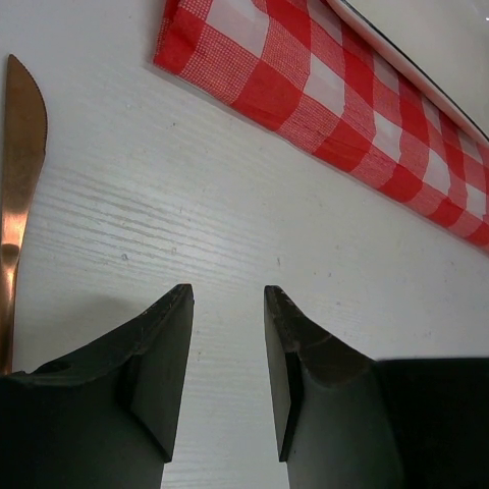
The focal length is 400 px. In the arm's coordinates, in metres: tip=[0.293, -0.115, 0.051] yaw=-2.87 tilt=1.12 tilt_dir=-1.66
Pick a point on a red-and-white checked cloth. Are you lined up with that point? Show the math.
Red-and-white checked cloth: pixel (279, 60)
Spot straight below the gripper: (175, 294)
Offset right in the image ≈ 0.042 m
Offset up in the image ≈ 0.119 m
Image right, in the arm's axes = (cos(yaw), sin(yaw)) = (cos(-2.87), sin(-2.87)) = (-0.963, -0.268)
Image up, in the arm's axes = (-sin(yaw), cos(yaw)) = (0.268, -0.963)
Move = offset right × image right + offset up × image up = 0.042 × (-0.963, -0.268) + 0.119 × (0.268, -0.963) = (-0.009, -0.126) m
Goal = tip + move = (0.293, -0.115) + (-0.009, -0.126) = (0.284, -0.241) m
Distance to move = √((-0.009)² + (-0.126)²) = 0.126 m
Lined up (within 0.02 m)? 0.126 ≥ 0.02, so no
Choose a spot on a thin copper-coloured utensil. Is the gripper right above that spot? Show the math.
Thin copper-coloured utensil: pixel (25, 114)
Spot straight below the gripper: (175, 294)
Offset right in the image ≈ -0.068 m
Offset up in the image ≈ 0.070 m
Image right, in the arm's axes = (cos(yaw), sin(yaw)) = (cos(-2.87), sin(-2.87)) = (-0.963, -0.268)
Image up, in the arm's axes = (-sin(yaw), cos(yaw)) = (0.268, -0.963)
Move = offset right × image right + offset up × image up = -0.068 × (-0.963, -0.268) + 0.070 × (0.268, -0.963) = (0.084, -0.049) m
Goal = tip + move = (0.293, -0.115) + (0.084, -0.049) = (0.377, -0.164) m
Distance to move = √(0.084² + (-0.049)²) = 0.097 m
Lined up (within 0.02 m)? 0.097 ≥ 0.02, so no
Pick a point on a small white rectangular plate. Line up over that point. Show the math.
Small white rectangular plate: pixel (451, 46)
Spot straight below the gripper: (175, 294)
Offset right in the image ≈ 0.223 m
Offset up in the image ≈ 0.198 m
Image right, in the arm's axes = (cos(yaw), sin(yaw)) = (cos(-2.87), sin(-2.87)) = (-0.963, -0.268)
Image up, in the arm's axes = (-sin(yaw), cos(yaw)) = (0.268, -0.963)
Move = offset right × image right + offset up × image up = 0.223 × (-0.963, -0.268) + 0.198 × (0.268, -0.963) = (-0.162, -0.250) m
Goal = tip + move = (0.293, -0.115) + (-0.162, -0.250) = (0.131, -0.365) m
Distance to move = √((-0.162)² + (-0.250)²) = 0.298 m
Lined up already (within 0.02 m)? 0.298 ≥ 0.02, so no
